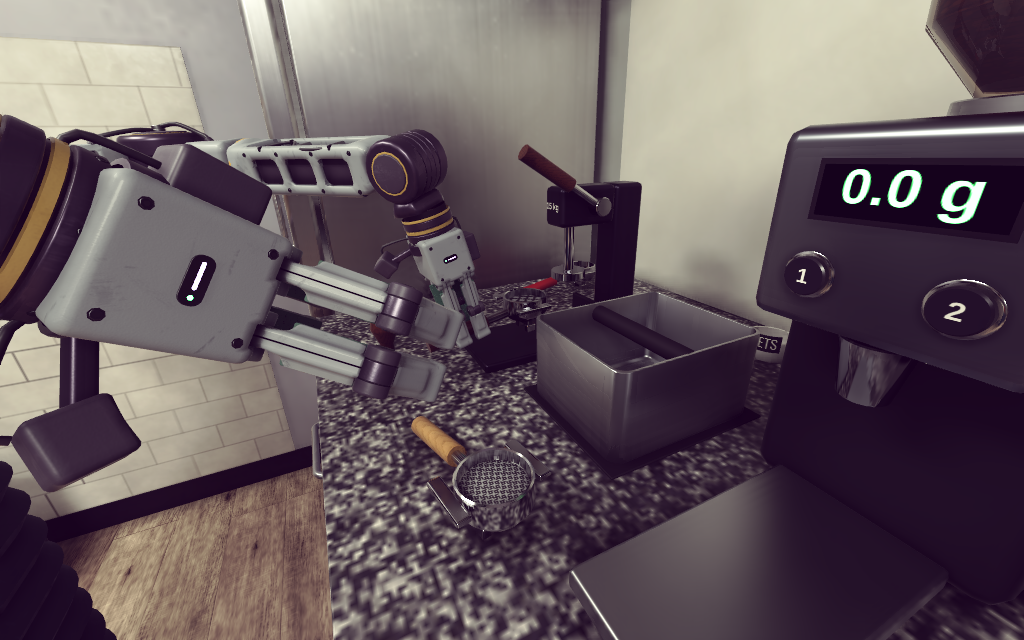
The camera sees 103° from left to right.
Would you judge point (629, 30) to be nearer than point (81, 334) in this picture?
No

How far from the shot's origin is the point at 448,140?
873mm

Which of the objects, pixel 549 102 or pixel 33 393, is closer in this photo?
pixel 549 102

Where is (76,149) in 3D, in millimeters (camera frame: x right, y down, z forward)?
(-146, -57, 138)

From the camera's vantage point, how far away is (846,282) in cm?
23.6

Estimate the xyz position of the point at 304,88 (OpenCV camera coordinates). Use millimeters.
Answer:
(-373, -416, 737)

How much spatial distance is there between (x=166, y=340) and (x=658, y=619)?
298 millimetres

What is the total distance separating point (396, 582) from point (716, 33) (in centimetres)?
91.5

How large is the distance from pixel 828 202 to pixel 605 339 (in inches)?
14.12

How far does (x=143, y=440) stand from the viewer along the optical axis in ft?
4.684

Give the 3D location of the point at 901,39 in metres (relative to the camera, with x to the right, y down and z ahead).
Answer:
(0.476, -0.343, 0.501)

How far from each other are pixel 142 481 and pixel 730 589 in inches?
76.27

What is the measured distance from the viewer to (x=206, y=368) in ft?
4.719

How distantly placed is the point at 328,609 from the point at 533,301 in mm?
1175

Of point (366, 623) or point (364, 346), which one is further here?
point (366, 623)

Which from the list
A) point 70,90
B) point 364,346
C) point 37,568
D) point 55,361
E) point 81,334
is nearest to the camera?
point 81,334

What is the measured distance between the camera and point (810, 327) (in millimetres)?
330

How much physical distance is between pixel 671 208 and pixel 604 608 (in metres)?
0.792

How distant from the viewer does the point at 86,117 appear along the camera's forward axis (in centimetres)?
111.3

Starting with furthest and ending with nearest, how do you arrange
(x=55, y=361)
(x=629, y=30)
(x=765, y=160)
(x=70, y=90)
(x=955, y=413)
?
(x=55, y=361) > (x=70, y=90) > (x=629, y=30) > (x=765, y=160) > (x=955, y=413)

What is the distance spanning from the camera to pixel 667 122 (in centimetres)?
83.8

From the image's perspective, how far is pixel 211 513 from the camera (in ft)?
4.965

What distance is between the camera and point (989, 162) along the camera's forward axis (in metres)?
0.177
